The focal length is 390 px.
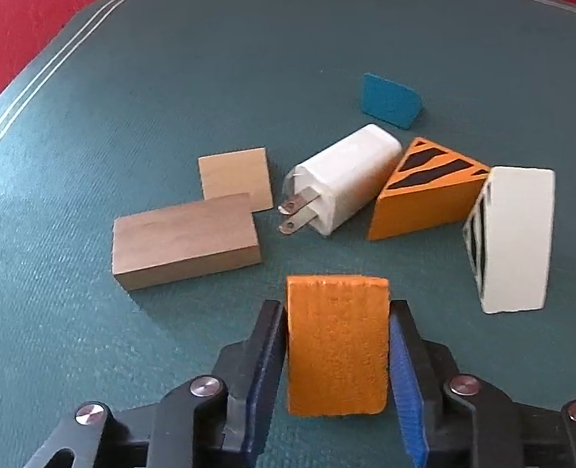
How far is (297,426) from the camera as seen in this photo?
120mm

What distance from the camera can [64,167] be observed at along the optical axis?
0.639ft

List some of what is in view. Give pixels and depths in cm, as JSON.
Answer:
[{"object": "brown wooden rectangular block", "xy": [187, 240], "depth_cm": 14.8}, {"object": "textured orange rectangular block", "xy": [337, 345], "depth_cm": 10.8}, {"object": "pale square wooden tile", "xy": [236, 179], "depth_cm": 16.7}, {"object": "teal carpet-textured table", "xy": [36, 323], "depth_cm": 14.2}, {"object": "white plug-in charger", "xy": [344, 182], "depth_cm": 14.3}, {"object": "small blue wedge", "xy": [392, 100], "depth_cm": 19.4}]

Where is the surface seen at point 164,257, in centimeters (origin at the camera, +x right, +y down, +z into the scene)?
(-4.7, 0.9, 14.4)

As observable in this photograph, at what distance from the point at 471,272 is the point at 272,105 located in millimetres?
141

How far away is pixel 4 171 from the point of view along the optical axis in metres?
0.196

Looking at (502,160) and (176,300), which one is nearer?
(176,300)

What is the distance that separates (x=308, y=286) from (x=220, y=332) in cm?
4.7

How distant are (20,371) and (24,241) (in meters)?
0.067

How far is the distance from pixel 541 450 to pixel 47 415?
0.157 metres

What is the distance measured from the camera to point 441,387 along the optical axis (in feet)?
0.252

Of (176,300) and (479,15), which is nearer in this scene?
(176,300)

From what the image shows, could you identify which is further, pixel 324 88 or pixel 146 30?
pixel 146 30

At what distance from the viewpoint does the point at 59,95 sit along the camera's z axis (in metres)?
0.238

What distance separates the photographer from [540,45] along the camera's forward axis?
0.276 m

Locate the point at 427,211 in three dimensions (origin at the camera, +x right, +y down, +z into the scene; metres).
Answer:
(0.055, -0.009, 0.150)

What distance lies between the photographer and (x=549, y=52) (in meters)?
0.268

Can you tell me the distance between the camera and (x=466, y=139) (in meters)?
0.197
